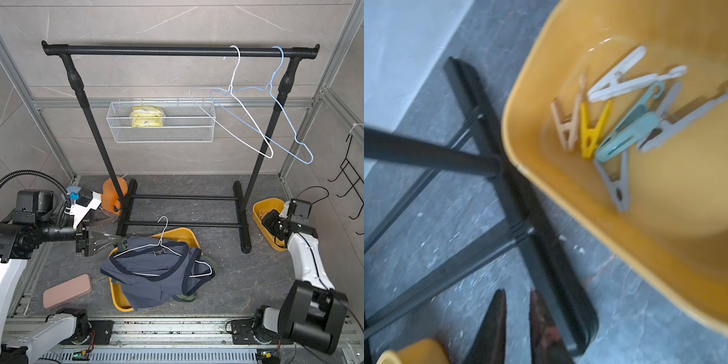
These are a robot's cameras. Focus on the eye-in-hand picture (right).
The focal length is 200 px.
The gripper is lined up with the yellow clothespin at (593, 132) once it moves 0.072 m right and 0.038 m up.
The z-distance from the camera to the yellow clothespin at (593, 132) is 0.206 m.
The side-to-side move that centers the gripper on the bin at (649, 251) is 0.101 m right.
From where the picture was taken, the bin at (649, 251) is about 0.160 m away.
